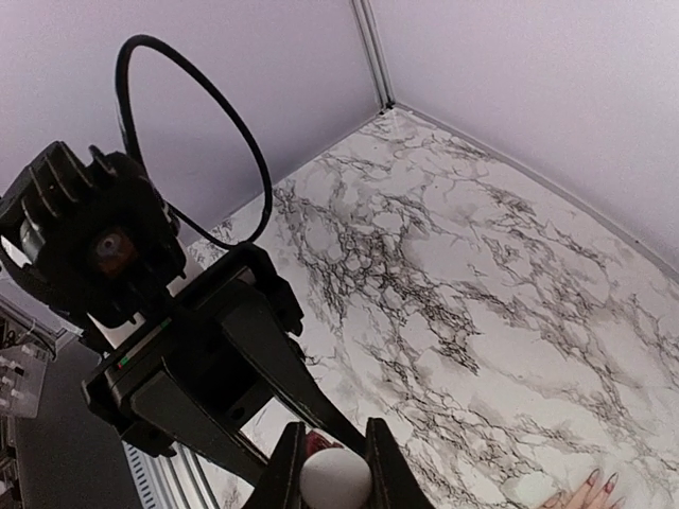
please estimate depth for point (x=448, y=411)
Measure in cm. It's 40cm away.
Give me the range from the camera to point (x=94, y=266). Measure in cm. It's about 8cm away.
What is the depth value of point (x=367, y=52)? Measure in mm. Looks like 773mm.
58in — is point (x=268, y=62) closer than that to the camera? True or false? true
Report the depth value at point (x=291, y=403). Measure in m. The depth is 0.12m.
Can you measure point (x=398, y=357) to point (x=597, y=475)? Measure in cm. ~30cm
